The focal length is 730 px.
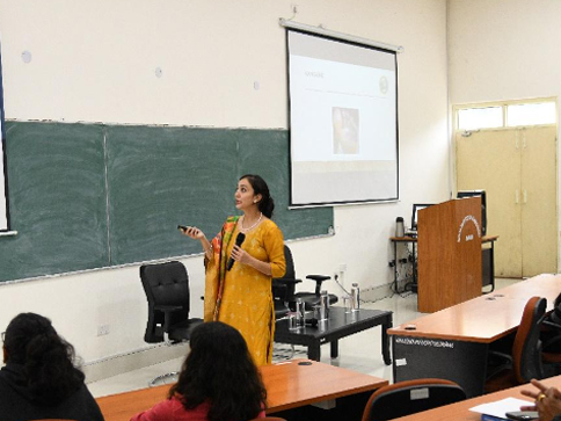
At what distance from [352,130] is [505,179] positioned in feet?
9.08

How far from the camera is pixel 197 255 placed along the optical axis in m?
6.21

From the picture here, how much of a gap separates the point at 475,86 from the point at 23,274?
23.1ft

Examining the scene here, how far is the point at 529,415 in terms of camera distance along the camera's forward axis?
2.44 meters

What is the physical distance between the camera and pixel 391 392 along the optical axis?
262cm

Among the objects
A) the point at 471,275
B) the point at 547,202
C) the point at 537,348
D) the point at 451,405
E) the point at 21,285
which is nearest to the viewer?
the point at 451,405

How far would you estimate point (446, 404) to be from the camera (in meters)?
2.78

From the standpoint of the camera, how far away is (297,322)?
214 inches

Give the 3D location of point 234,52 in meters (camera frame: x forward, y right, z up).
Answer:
(6.60, -0.42, 1.43)

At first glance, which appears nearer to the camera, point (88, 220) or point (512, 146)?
point (88, 220)

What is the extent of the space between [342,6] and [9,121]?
4418 millimetres

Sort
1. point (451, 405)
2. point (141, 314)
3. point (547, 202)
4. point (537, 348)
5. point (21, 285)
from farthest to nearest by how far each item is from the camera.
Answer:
point (547, 202) → point (141, 314) → point (21, 285) → point (537, 348) → point (451, 405)

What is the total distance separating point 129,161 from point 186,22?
135cm

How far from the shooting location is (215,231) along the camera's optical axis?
250 inches

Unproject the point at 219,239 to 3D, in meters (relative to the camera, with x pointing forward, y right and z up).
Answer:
(4.11, -0.35, -0.16)

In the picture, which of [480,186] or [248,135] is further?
[480,186]

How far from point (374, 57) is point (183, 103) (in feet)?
10.6

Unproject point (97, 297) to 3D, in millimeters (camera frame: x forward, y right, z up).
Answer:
(5402, -1379, -657)

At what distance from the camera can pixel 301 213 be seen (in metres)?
7.46

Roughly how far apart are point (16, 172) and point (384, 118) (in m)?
5.05

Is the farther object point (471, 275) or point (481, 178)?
point (481, 178)

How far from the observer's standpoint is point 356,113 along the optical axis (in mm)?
8267

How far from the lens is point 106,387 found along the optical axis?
5.24 metres
